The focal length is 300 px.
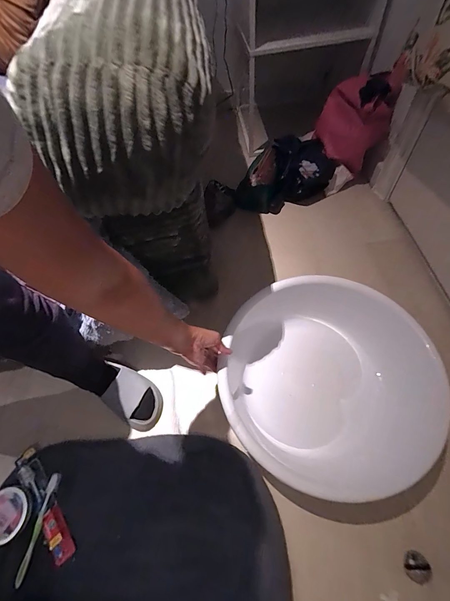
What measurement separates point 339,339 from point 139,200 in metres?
0.617

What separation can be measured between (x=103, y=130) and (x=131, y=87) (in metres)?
0.055

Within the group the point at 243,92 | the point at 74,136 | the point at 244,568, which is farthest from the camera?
the point at 243,92

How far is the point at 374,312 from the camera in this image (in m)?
0.719

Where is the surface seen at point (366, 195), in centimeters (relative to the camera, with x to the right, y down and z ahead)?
(51.2, -38.3, 108.7)

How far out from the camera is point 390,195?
1037 millimetres

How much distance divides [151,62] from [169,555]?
0.817 m

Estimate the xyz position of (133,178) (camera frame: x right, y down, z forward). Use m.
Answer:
(-0.117, -0.157, 0.376)

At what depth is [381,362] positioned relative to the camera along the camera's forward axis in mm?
723

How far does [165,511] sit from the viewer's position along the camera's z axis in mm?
645

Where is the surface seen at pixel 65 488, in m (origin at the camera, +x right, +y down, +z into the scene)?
(-0.341, 0.398, 0.664)

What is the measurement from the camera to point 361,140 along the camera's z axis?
3.346 feet

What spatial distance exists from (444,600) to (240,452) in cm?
42.4

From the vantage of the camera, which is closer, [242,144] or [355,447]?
[355,447]

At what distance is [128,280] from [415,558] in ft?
2.379

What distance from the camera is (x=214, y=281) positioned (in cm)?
85.9

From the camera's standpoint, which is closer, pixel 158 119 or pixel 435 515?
pixel 158 119

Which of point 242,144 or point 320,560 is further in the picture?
point 242,144

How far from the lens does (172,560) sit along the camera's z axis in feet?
2.015

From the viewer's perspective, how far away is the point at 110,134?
33.5cm

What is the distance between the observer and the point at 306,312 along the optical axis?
83.2 centimetres

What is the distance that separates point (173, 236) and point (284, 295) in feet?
1.259

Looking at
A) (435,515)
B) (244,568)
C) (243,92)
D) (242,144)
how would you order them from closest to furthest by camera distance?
(244,568) < (435,515) < (242,144) < (243,92)
